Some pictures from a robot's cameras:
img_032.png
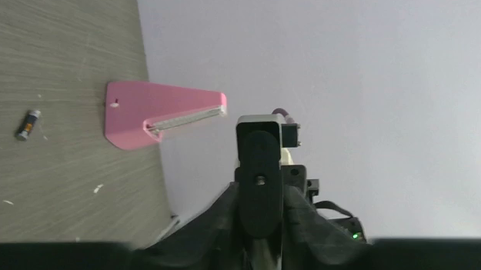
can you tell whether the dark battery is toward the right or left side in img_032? left
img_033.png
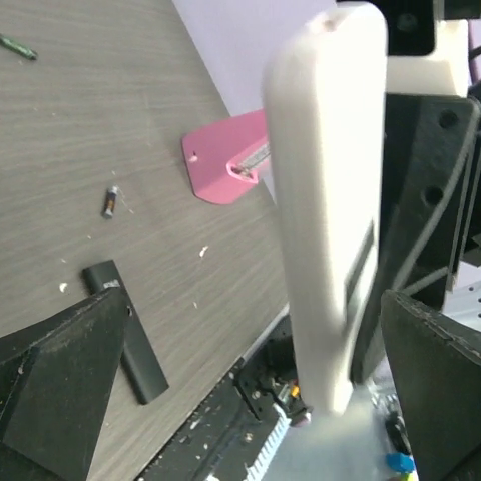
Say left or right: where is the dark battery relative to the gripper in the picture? left
